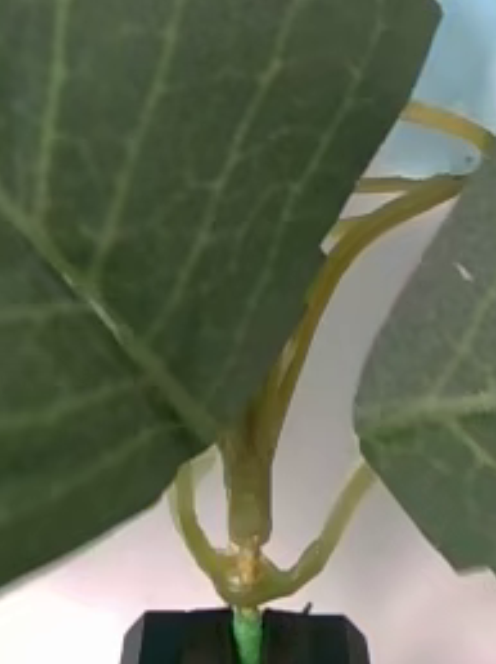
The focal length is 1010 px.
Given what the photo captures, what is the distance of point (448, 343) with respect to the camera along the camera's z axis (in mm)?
90

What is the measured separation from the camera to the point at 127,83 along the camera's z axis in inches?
2.82

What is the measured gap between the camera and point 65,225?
0.237ft

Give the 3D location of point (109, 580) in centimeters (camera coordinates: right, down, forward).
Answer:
(-2.0, 3.5, 15.5)

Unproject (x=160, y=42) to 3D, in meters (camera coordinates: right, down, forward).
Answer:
(-0.006, -0.021, 0.072)

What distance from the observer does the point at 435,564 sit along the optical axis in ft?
0.496

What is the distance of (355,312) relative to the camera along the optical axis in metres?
0.154

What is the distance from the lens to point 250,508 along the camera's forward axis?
0.121 meters

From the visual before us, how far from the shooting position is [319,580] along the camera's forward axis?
0.152m

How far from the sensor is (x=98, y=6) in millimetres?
69

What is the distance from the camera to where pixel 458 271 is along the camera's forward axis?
0.091 metres
